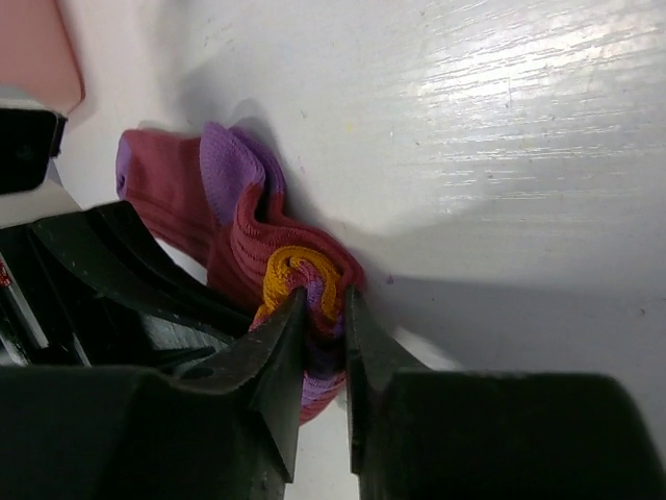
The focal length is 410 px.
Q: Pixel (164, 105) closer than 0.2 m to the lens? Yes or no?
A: No.
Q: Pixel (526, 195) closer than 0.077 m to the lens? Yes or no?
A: No.
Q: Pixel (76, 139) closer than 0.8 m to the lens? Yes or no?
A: Yes.
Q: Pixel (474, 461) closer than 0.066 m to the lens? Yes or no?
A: Yes.
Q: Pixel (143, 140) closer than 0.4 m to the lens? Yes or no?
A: Yes.
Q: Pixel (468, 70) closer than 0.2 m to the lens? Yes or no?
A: Yes.
